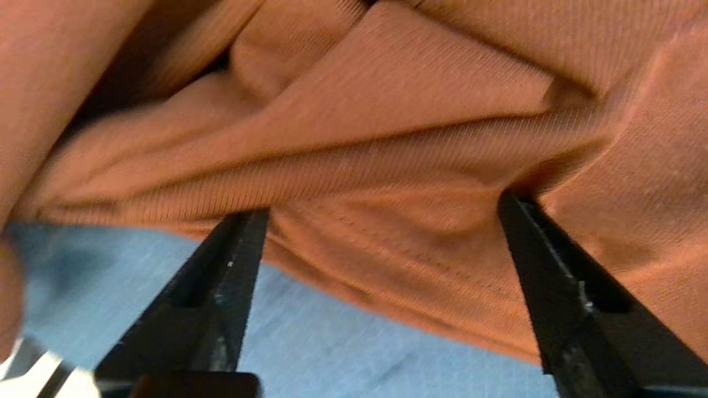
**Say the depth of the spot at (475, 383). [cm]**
17.8 centimetres

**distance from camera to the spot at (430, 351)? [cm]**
17.0 centimetres

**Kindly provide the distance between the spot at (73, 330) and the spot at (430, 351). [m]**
0.177 metres

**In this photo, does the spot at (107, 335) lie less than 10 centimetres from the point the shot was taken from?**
no

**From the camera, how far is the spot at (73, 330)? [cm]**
17.7 centimetres

